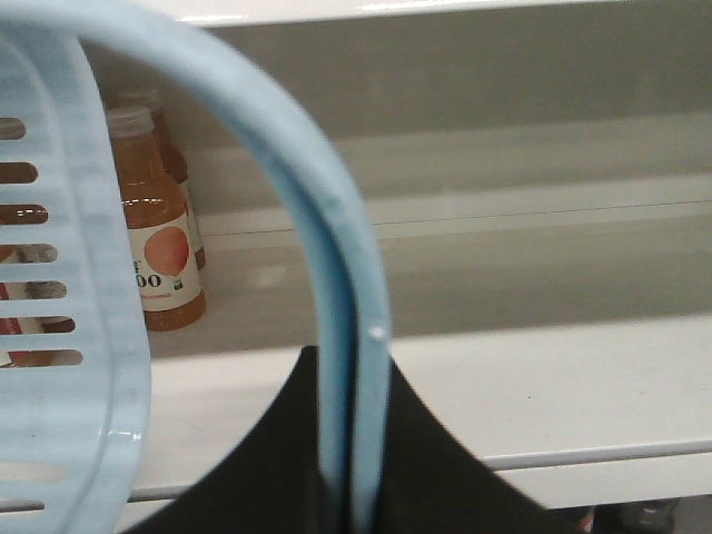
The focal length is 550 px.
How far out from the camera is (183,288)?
50.1 cm

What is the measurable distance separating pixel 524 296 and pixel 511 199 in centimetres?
16.7

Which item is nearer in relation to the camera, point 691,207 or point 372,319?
point 372,319

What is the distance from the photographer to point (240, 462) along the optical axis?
7.3 cm

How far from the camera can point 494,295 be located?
0.518m

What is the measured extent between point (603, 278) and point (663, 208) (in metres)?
0.183

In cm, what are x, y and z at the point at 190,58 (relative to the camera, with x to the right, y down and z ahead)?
(-2.1, -2.5, 7.4)

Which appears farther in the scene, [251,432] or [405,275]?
[405,275]

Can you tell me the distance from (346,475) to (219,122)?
0.551 metres

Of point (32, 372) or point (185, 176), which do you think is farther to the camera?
point (185, 176)

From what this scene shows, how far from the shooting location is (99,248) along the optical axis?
215 mm

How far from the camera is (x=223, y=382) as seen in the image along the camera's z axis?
0.417m

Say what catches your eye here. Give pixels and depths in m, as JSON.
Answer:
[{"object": "light blue basket", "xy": [67, 339], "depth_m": 0.222}]

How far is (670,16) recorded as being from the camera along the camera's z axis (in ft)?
1.824

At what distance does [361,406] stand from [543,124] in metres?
0.593

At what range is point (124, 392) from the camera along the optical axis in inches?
9.06

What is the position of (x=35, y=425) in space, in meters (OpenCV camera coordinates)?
(-0.132, 0.076, 0.237)

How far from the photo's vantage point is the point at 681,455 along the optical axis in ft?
1.137
